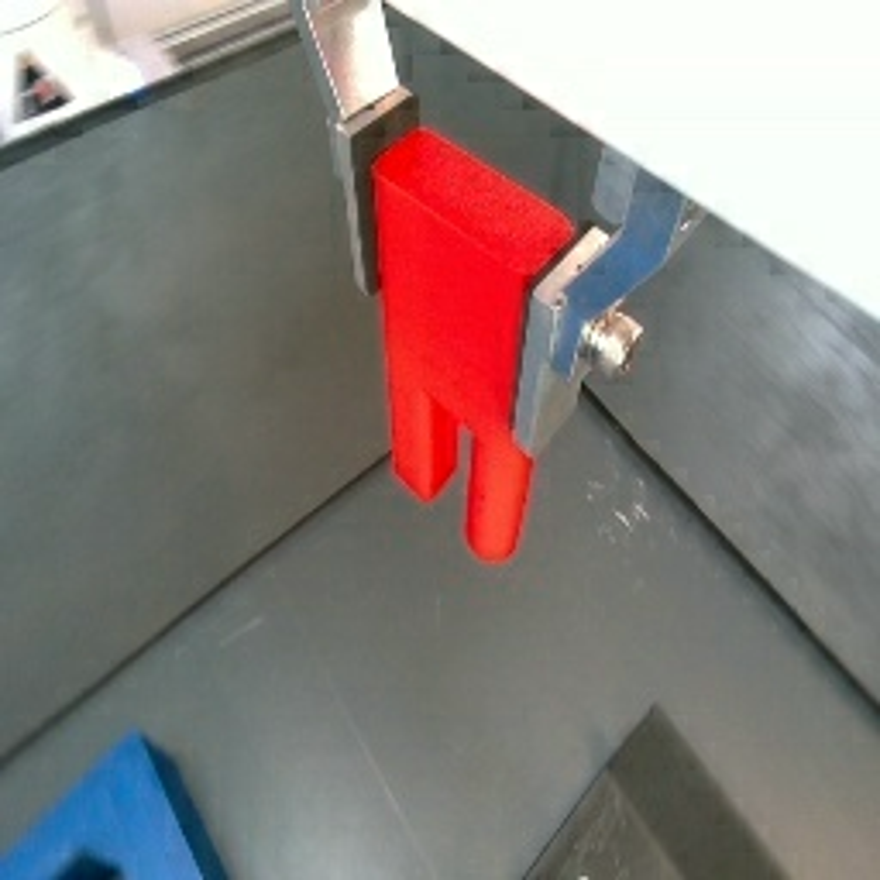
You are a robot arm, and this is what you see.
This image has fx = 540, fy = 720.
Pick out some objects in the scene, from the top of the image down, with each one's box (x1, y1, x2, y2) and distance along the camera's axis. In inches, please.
1. dark gray metal block: [526, 708, 787, 880]; 11.2 in
2. blue block: [0, 732, 227, 880]; 9.7 in

